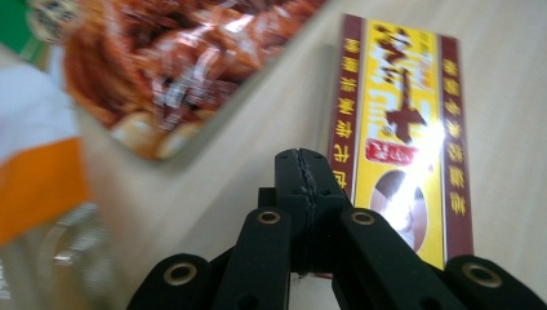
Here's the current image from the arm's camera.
The distance between the lens and the yellow-and-maroon packet @ (403, 129) is 13 cm.
The photo places the surface at (188, 44) at a depth of 14 cm.
The nearer to the camera, of the surface at (34, 38) and the surface at (324, 229), is the surface at (324, 229).
The 3D distance between the yellow-and-maroon packet @ (403, 129) and the surface at (188, 44) comes to 11 cm.
